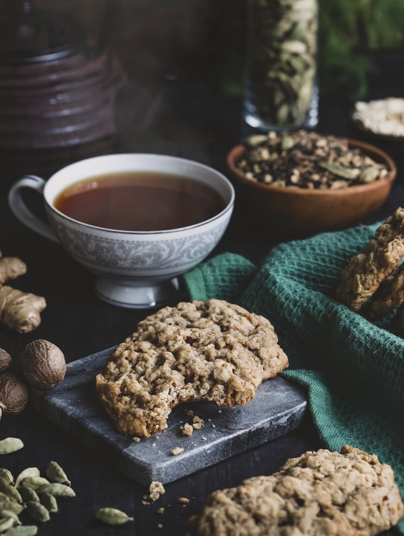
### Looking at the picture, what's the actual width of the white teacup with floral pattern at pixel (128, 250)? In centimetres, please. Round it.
Around 9 centimetres, I'd say.

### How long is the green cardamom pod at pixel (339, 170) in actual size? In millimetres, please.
I'd say 26 millimetres.

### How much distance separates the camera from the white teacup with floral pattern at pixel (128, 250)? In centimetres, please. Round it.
Approximately 57 centimetres.

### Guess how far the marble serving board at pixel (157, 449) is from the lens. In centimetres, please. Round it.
Roughly 49 centimetres from the viewpoint.

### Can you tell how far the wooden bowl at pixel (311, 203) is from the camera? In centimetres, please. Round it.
It's roughly 64 centimetres from the lens.

